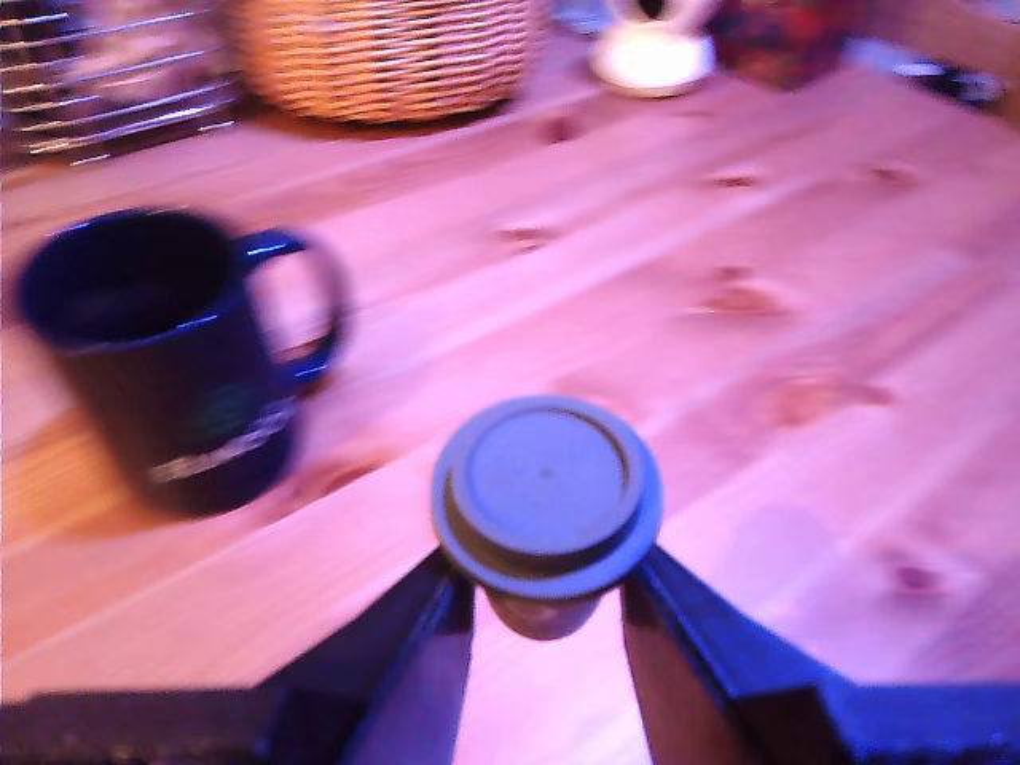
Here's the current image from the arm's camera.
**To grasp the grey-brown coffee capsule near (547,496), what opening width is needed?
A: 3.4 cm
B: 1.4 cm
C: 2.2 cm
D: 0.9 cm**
A

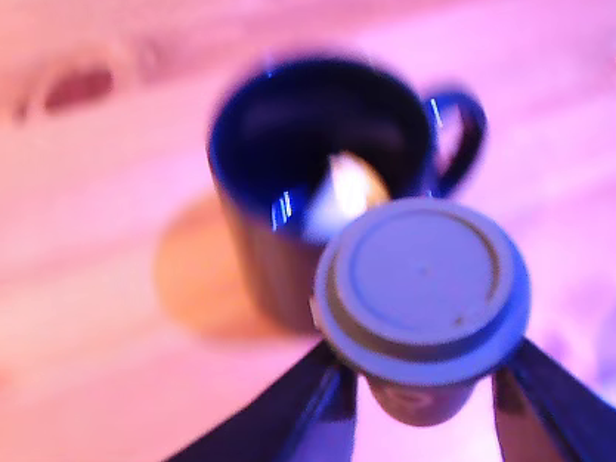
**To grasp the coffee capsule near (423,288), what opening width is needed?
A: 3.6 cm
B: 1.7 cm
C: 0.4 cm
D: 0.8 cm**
A

